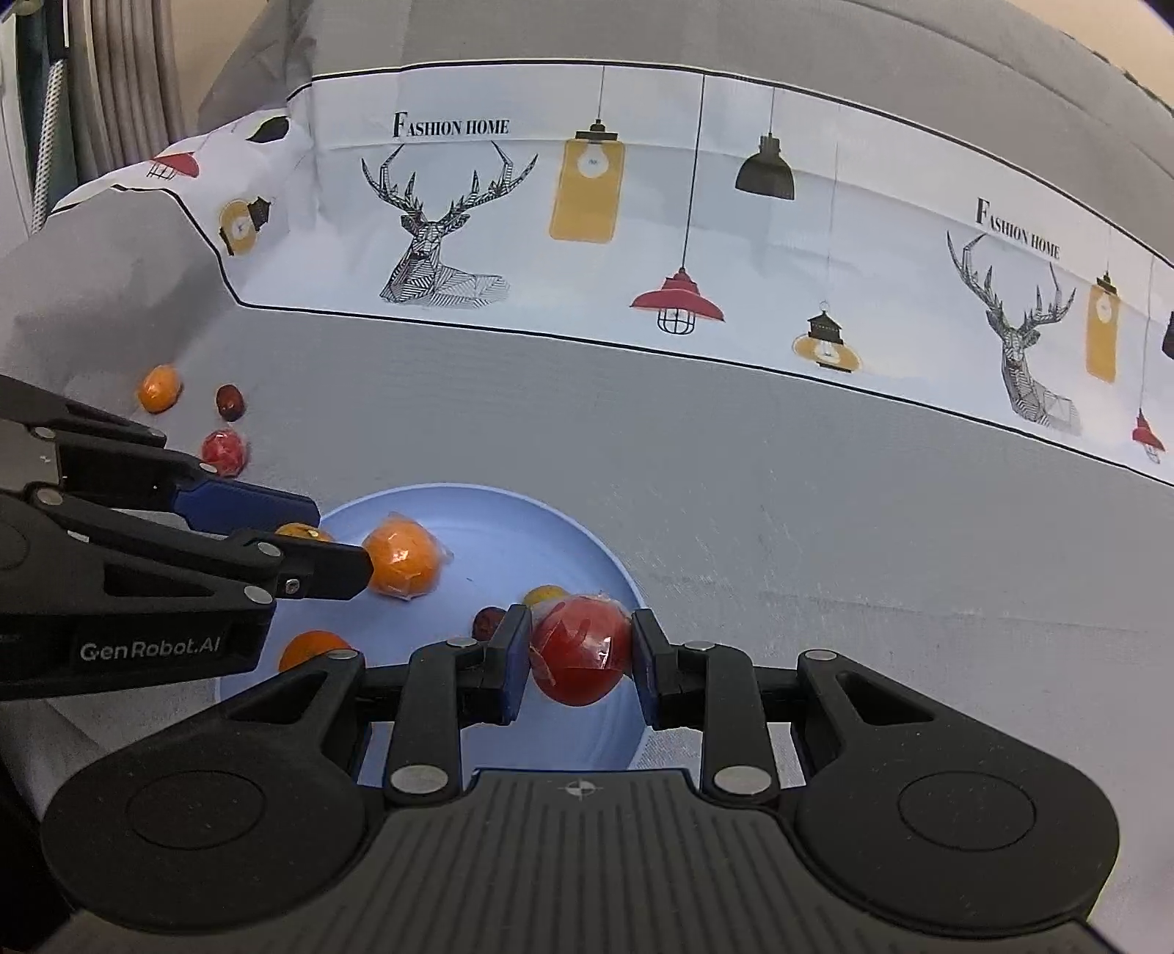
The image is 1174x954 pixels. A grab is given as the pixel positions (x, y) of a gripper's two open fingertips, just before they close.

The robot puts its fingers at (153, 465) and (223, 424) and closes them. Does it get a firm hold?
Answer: No

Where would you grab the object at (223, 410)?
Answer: [[210, 421], [257, 399]]

